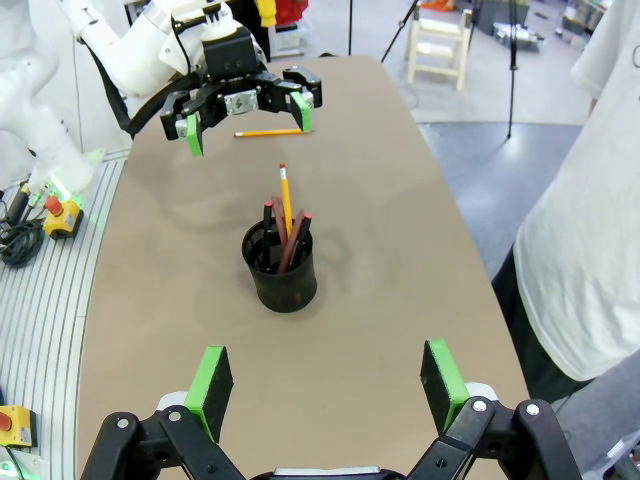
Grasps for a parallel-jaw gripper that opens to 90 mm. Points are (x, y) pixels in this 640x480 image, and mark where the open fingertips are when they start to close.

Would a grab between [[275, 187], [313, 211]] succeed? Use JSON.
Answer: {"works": true}

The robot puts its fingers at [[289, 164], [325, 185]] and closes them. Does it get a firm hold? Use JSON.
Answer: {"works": false, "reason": "misses"}

